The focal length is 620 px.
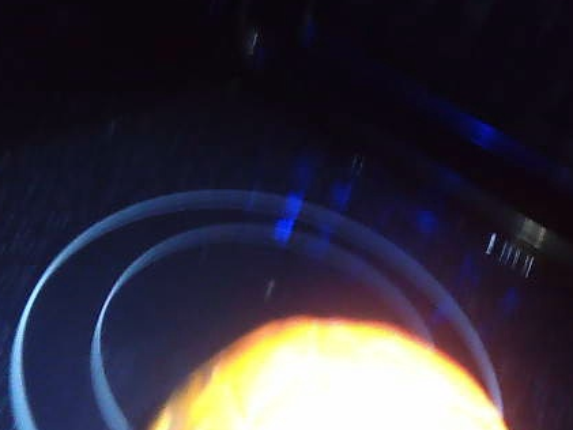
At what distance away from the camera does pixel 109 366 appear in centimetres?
17.3

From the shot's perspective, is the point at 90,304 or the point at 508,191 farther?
the point at 508,191

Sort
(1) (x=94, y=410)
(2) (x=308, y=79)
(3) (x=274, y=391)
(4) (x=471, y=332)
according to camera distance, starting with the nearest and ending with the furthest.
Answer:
(3) (x=274, y=391) < (1) (x=94, y=410) < (4) (x=471, y=332) < (2) (x=308, y=79)

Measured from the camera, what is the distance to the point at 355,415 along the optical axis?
10.3 centimetres

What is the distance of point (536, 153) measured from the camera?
282 millimetres

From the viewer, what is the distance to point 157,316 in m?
0.191

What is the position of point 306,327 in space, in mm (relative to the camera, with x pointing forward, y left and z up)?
(123, -4, -23)

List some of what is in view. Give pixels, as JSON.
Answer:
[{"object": "ringed glass turntable", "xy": [63, 325]}]

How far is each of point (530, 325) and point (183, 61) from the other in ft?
0.673

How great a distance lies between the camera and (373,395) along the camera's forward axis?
0.107 metres

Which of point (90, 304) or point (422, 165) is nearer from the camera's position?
point (90, 304)

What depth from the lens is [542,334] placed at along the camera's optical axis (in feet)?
0.752

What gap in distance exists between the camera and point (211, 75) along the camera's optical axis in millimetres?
316

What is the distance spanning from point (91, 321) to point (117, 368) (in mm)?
18

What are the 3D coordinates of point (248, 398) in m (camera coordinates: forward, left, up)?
(0.108, 0.007, -0.032)

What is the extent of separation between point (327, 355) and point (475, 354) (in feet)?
0.384

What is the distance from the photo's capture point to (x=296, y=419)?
0.103 m

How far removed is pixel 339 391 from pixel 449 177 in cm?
20.6
